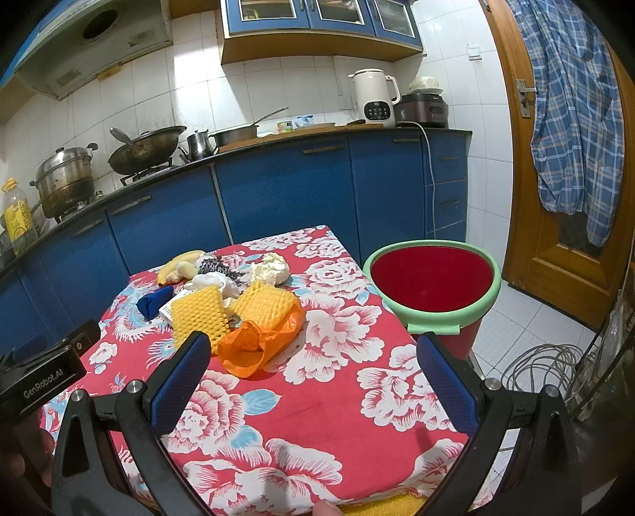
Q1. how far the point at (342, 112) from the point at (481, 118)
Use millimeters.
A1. It comes to 778 mm.

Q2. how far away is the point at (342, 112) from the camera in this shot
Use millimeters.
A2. Close to 1202 mm.

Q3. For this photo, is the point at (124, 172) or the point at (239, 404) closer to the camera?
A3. The point at (239, 404), by the look of it.

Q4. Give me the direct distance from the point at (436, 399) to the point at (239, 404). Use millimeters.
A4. I'd say 181 mm.

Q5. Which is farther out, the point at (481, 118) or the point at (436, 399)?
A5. The point at (481, 118) is farther.

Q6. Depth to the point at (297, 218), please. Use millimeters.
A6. Maybe 811 mm.

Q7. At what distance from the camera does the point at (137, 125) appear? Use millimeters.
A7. Maybe 808 mm.

